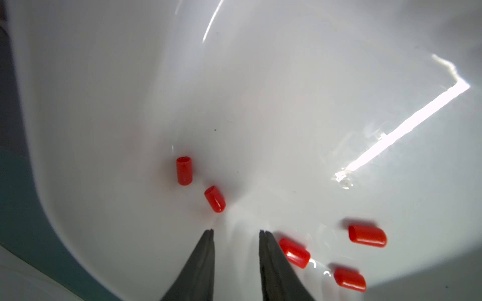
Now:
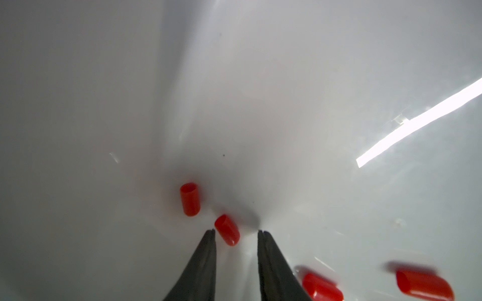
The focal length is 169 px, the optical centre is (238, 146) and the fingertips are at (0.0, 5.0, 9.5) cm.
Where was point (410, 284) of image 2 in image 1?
[357, 234]
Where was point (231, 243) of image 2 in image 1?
[218, 210]
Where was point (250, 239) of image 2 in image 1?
[234, 208]
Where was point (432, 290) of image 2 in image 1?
[372, 237]
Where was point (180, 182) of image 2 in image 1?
[175, 156]
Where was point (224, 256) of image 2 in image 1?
[211, 224]
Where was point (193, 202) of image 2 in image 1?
[186, 171]
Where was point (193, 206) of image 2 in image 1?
[186, 175]
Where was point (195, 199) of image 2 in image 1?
[188, 169]
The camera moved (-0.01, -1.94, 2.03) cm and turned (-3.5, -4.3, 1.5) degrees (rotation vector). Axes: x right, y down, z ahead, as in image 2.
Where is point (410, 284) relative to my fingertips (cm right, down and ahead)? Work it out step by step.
Same point in image 1: (357, 234)
Lens distortion: small
Without the rotation = (357, 234) rotated by (3.5, 4.3, -1.5) degrees = (375, 223)
Shift in y = 223 - 284 = -61 px
Pixels from centre = 223 - 146 = 77 px
Depth = (focal length · move down - pixels from centre · move ahead) / shift = (169 · (-1.94) - 77 · 2.03) / (-61) = (-327.86 - 156.31) / (-61) = -484.17 / (-61) = 7.9 cm
Right of the camera ≈ 8.1 cm
Down from the camera ≈ 6.1 cm
From the fingertips = (right, down, depth) - fingertips = (8.1, 6.1, 7.9) - (0.0, 5.0, 9.5) = (8.1, 1.1, -1.6) cm
If I closed now, would that point be between the fingertips? no
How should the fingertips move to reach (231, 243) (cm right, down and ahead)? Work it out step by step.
Same point in image 1: (218, 210)
Lens distortion: small
Without the rotation = (218, 210) rotated by (3.5, 4.3, -1.5) degrees = (233, 198)
Shift in y = 198 - 243 = -45 px
Pixels from centre = 198 - 146 = 52 px
Depth = (focal length · move down - pixels from centre · move ahead) / shift = (169 · (-1.94) - 52 · 2.03) / (-45) = (-327.86 - 105.56) / (-45) = -433.42 / (-45) = 9.6 cm
Right of the camera ≈ -0.4 cm
Down from the camera ≈ 5.2 cm
From the fingertips = (right, down, depth) - fingertips = (-0.4, 5.2, 9.6) - (0.0, 5.0, 9.5) = (-0.4, 0.2, 0.1) cm
If I closed now, would that point be between the fingertips? yes
